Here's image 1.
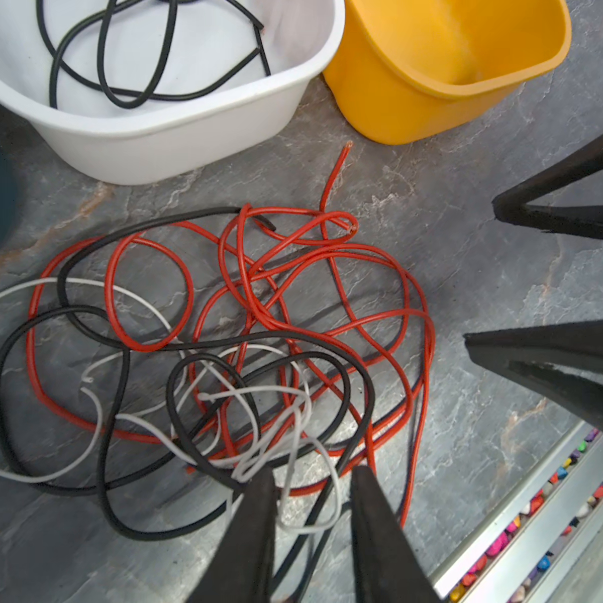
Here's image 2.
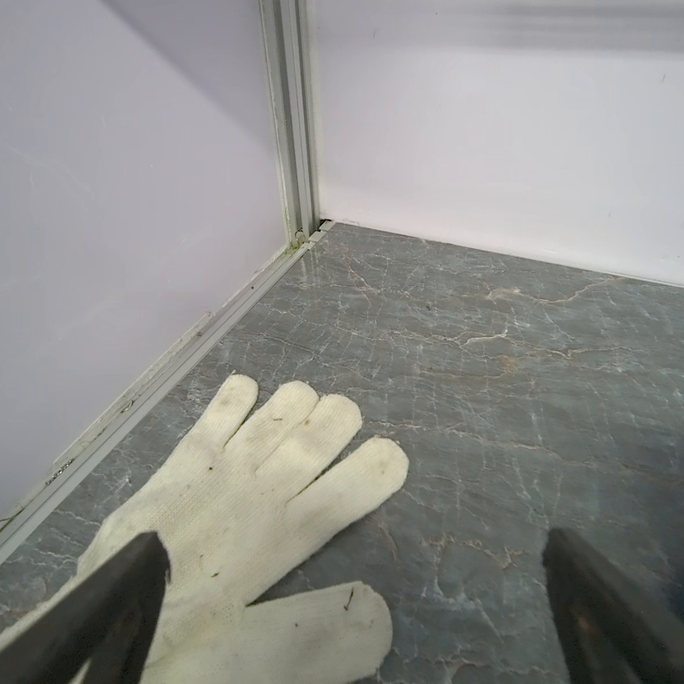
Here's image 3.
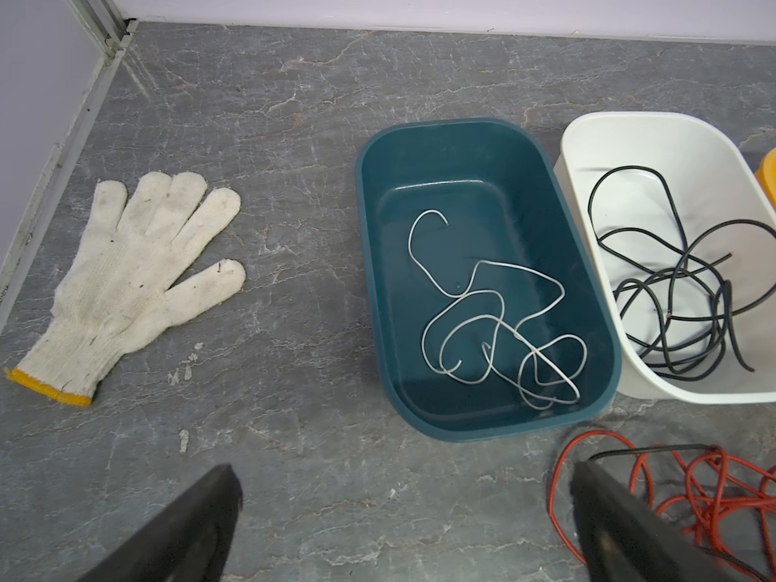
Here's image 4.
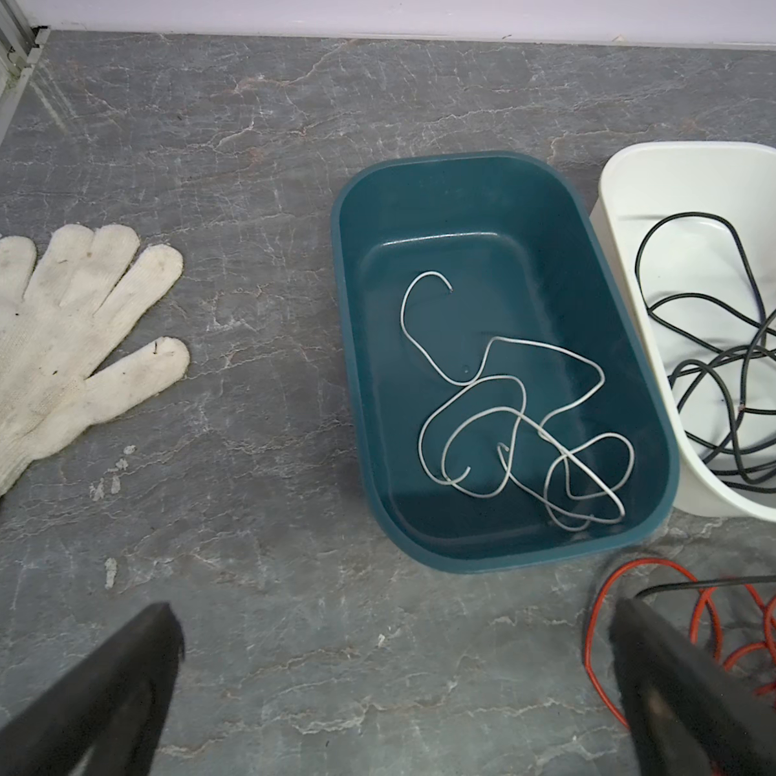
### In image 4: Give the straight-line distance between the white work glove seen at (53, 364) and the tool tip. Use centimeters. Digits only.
30.5

